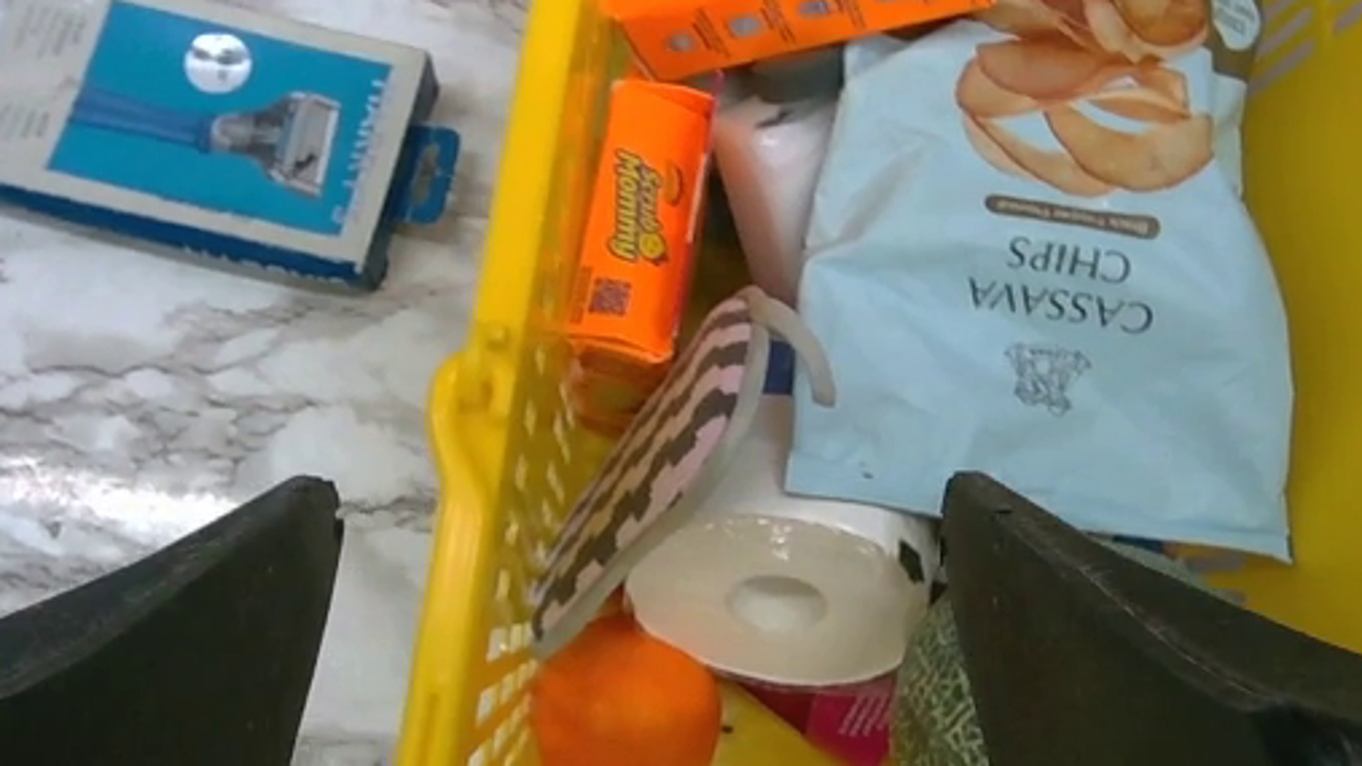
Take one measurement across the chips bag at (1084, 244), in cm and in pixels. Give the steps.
Physical size: about 16.7 cm
Edges: (810, 209), (1271, 268)
Apparent size = sqrt((1271 - 810)^2 + (268 - 209)^2) = 465 px
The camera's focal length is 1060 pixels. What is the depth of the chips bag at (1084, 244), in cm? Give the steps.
Distance = focal length * physical size / apparent size = 1060 * 16.7 / 465 = 38.1 cm
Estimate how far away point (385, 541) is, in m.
0.47
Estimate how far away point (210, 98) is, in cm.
48.5
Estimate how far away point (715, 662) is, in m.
0.41
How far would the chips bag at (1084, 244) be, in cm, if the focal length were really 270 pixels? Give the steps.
Distance = focal length * physical size / apparent size = 270 * 16.7 / 465 = 9.7 cm
